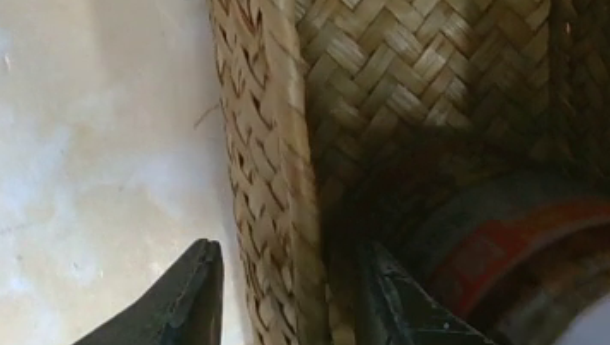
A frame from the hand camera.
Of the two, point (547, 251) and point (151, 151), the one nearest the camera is point (547, 251).
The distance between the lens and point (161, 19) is 16cm.
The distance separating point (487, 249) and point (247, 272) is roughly 6cm.
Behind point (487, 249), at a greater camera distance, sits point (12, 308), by 3cm.
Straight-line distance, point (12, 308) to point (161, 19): 8cm.
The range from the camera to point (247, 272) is 17cm.
